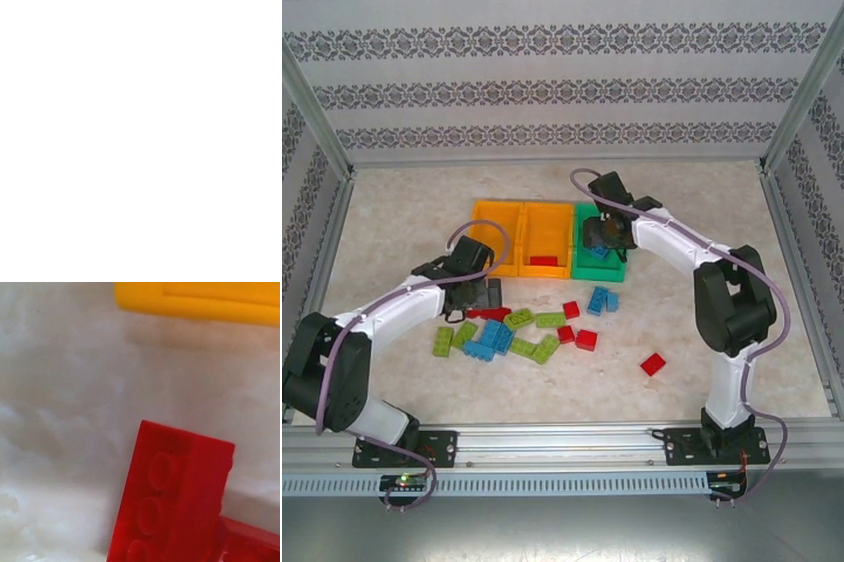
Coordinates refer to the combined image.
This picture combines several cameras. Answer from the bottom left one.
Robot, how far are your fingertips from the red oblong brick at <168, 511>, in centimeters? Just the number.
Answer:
2.0
